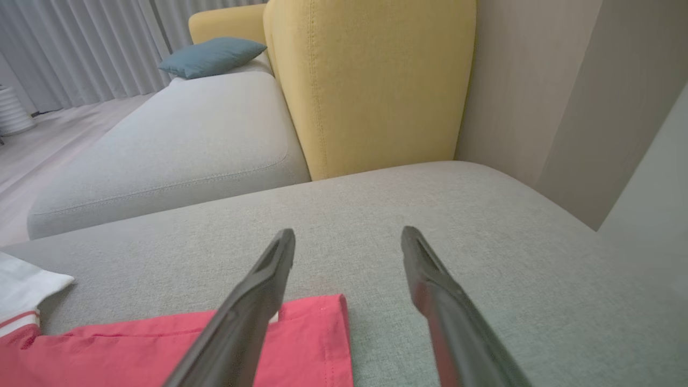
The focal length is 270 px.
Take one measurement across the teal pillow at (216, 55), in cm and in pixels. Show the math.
Physical span ≈ 54.5 cm
Edge pixels: (165, 71), (259, 43)
Apparent span = √((259 − 165)² + (71 − 43)²) = 98 px
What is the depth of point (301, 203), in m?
0.344
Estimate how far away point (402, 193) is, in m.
0.349
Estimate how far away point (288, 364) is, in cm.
17.6
